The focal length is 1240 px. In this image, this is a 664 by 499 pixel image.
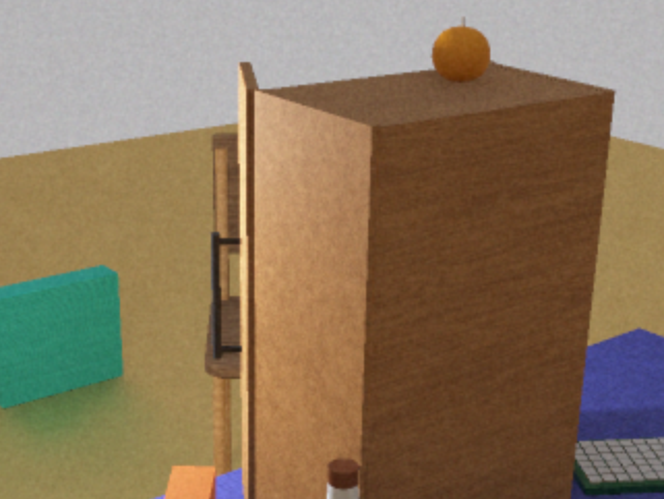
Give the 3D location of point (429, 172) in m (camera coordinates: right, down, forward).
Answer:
(0.092, -0.072, 1.179)

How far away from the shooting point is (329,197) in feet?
3.924

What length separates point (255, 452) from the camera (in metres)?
1.403

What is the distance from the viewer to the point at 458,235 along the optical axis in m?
1.226

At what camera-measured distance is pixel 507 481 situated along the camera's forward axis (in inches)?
54.38

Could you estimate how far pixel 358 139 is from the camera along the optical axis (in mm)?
1144

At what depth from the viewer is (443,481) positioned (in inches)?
51.71

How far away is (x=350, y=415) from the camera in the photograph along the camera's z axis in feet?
4.043

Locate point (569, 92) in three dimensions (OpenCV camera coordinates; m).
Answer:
(0.248, -0.163, 1.302)

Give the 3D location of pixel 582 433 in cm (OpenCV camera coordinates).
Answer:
(35.7, 26.2, 174.4)

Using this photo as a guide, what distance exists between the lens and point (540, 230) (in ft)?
4.262

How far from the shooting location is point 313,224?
4.023 ft
